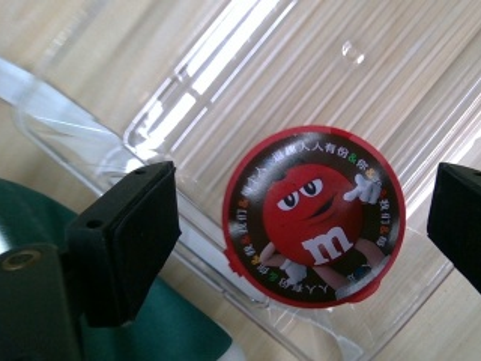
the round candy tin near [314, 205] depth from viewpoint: 9.5 centimeters
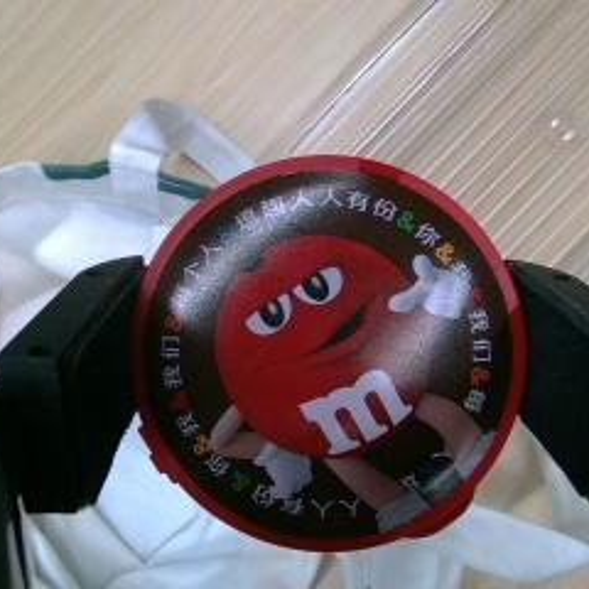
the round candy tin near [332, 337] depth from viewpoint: 8.9 centimeters
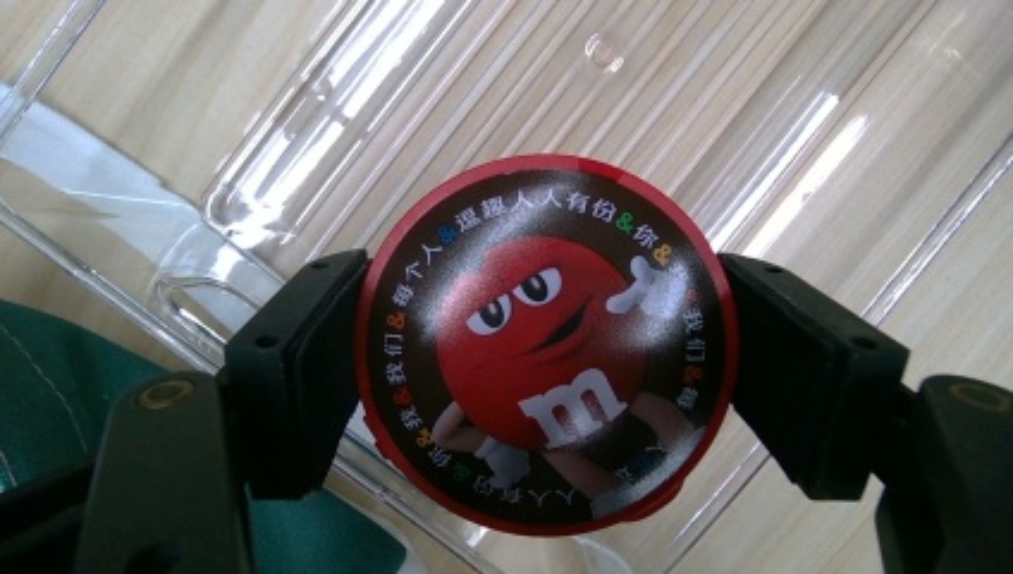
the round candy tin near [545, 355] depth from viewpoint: 8.8 centimeters
